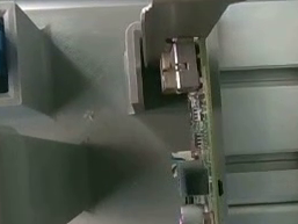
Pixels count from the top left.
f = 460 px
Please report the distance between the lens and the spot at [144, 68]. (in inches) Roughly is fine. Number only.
7
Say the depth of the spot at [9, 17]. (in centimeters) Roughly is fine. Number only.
17
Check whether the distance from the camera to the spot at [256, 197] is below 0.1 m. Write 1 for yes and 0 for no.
0
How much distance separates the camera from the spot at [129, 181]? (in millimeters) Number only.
208
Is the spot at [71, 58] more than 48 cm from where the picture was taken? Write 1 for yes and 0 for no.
0
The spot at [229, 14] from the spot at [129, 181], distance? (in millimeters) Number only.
91
